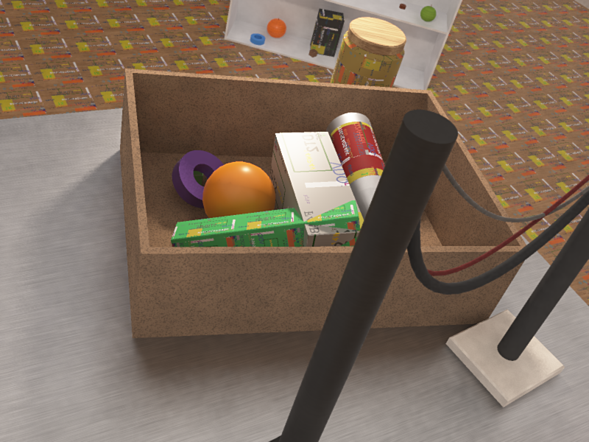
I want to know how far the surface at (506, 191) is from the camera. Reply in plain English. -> The depth is 2.46 m.
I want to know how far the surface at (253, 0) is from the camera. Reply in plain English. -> The depth is 2.87 m.
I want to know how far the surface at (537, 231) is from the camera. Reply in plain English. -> The depth is 2.32 m.
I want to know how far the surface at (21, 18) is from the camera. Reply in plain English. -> The depth is 2.60 m.
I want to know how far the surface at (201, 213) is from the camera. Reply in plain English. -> The depth is 0.84 m.
